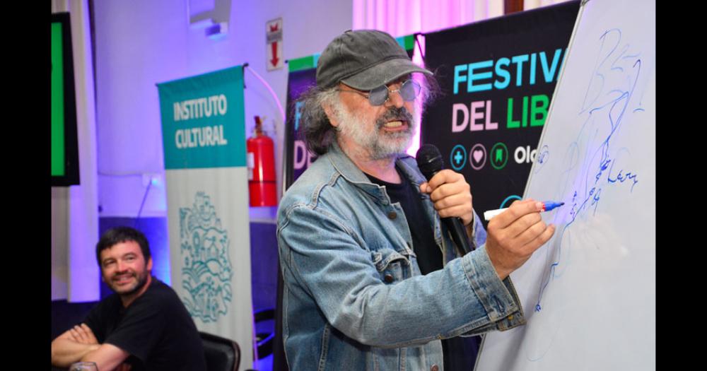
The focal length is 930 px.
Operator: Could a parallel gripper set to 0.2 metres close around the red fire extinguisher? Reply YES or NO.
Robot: YES
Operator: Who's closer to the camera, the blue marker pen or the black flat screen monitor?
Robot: blue marker pen
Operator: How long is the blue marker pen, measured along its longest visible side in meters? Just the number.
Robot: 0.14
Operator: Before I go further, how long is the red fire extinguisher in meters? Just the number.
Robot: 0.39
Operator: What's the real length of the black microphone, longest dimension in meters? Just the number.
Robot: 0.23
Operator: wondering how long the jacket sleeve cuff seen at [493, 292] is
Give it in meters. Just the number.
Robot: 0.14
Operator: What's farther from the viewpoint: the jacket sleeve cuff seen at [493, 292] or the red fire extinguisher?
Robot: red fire extinguisher
